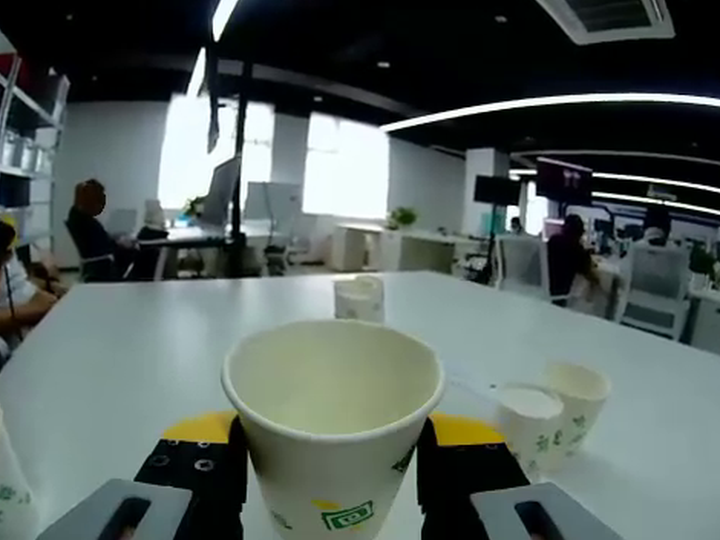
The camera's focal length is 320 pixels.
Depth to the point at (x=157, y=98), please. 368 centimeters
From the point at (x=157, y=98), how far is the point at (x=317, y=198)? 318 centimeters
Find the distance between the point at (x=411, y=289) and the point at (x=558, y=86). 396 centimeters
